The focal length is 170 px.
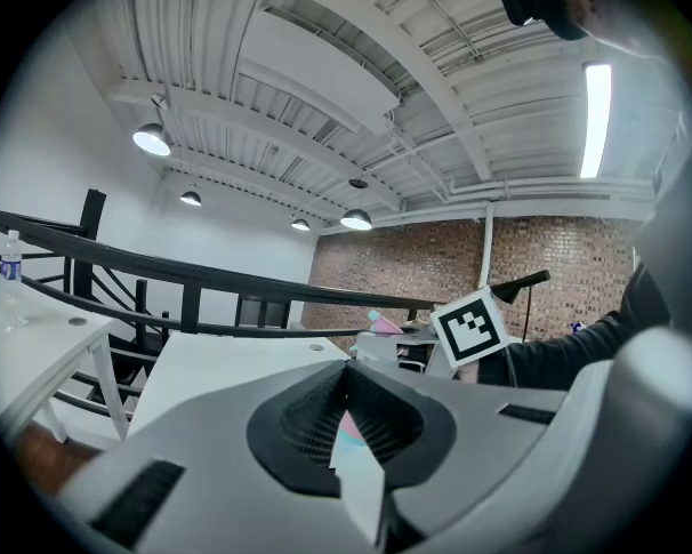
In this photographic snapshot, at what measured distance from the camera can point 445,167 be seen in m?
2.400

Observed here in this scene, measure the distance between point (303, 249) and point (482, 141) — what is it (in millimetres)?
5687

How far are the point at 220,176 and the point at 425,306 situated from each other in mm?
5539

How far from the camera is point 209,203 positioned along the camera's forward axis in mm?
4006

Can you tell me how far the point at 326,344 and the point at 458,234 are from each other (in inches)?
129.56

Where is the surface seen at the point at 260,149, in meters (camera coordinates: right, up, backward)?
(-1.649, 2.454, -2.661)

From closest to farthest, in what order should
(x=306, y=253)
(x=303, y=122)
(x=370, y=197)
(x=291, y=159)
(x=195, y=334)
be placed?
(x=195, y=334), (x=303, y=122), (x=291, y=159), (x=370, y=197), (x=306, y=253)

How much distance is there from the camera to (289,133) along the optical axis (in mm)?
2096

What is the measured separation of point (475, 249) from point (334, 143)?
306.5 centimetres

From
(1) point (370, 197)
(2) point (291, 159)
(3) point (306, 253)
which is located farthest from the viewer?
(3) point (306, 253)

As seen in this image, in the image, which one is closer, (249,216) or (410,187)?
(410,187)

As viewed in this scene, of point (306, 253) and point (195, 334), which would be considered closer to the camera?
point (195, 334)

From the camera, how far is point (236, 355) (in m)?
0.484

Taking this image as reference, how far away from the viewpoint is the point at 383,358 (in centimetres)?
22.0

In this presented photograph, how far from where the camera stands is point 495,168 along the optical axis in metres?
1.975

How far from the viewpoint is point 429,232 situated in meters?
3.337

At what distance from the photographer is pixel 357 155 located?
2649 mm

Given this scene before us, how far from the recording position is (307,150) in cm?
232.2

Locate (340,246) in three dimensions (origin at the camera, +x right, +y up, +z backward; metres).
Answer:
(-0.163, 0.969, -5.333)

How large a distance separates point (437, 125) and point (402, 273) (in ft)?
9.149

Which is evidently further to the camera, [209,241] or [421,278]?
[209,241]

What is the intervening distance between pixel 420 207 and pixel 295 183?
3146mm

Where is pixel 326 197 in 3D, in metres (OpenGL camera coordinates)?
(-0.571, 2.261, -4.579)
